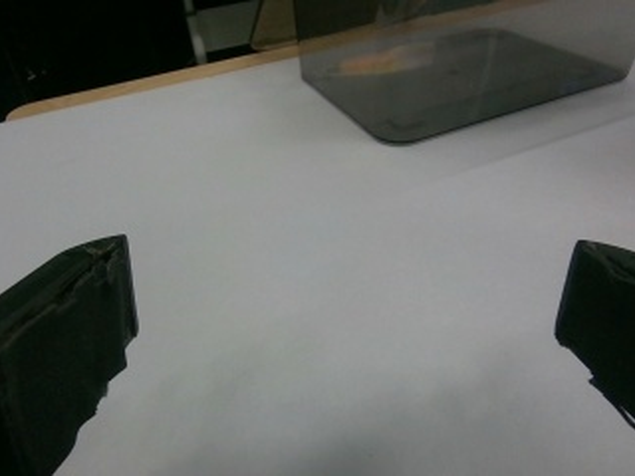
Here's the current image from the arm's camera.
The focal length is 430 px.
the spot at <266, 133> camera range: 31.5cm
farther-by the spot at <155, 60> vs the spot at <258, 415>: 136.9cm
3D distance between the spot at <155, 60> and the spot at <266, 133>: 143.9cm
distance camera to the spot at <96, 381>: 7.3cm
